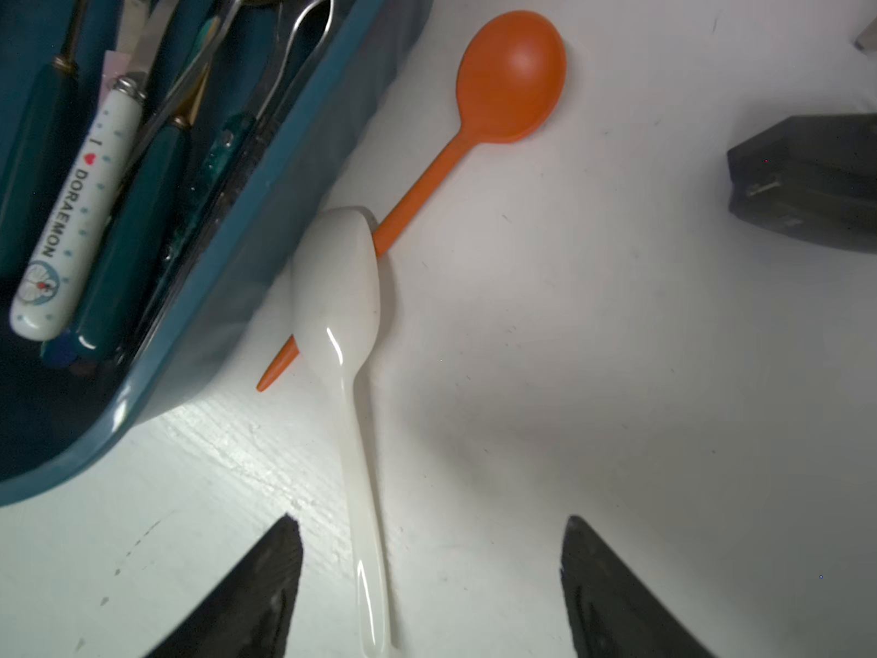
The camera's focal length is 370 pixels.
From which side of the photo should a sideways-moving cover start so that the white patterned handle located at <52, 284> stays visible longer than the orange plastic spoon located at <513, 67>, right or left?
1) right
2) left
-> 1
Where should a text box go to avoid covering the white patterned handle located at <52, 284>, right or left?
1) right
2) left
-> 1
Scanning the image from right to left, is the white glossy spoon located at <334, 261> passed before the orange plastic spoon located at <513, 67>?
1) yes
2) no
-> 2
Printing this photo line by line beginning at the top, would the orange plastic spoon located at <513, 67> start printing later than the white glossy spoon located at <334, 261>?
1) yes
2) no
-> 2
